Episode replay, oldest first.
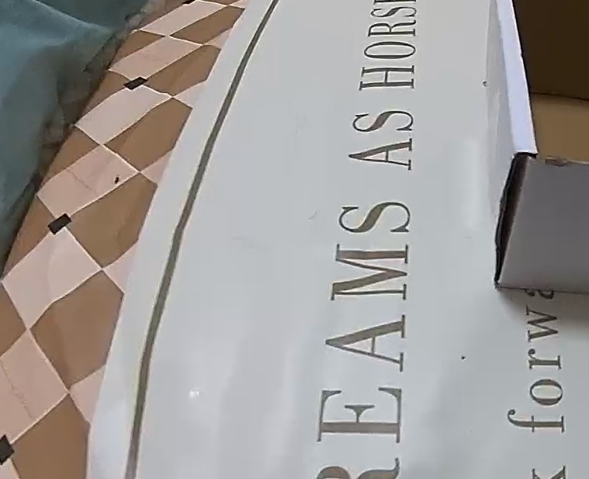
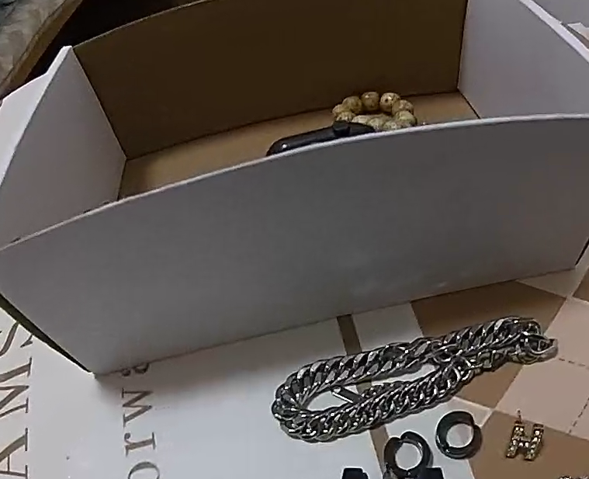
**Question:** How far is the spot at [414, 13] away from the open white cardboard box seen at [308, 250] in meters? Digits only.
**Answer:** 0.134

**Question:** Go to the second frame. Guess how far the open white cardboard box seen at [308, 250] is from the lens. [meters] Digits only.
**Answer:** 0.126

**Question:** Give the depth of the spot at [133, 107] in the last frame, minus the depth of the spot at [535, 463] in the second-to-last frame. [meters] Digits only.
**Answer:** 0.087

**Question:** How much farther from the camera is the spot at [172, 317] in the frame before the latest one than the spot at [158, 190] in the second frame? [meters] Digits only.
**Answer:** 0.092

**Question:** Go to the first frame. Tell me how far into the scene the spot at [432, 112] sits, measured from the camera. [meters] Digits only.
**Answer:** 0.224

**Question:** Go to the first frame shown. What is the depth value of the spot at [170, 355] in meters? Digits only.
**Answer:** 0.183

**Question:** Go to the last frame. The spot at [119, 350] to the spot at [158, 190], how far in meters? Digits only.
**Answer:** 0.071

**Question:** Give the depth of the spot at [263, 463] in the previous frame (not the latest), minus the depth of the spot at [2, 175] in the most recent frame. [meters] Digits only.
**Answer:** 0.024

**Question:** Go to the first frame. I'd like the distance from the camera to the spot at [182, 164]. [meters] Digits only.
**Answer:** 0.246

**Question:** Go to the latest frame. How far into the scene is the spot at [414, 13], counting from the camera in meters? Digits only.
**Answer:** 0.194

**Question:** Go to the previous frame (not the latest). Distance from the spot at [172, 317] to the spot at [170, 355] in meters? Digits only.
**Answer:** 0.017

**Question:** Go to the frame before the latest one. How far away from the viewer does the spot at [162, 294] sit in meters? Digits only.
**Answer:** 0.201

